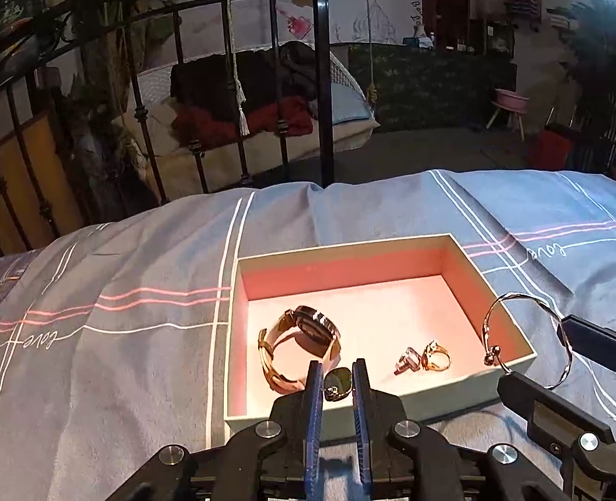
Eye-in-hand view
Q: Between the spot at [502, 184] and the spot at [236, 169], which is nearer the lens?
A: spot at [502, 184]
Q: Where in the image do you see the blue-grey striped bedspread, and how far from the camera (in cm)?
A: [97, 353], 23.6 centimeters
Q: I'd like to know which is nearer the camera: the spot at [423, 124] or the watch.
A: watch
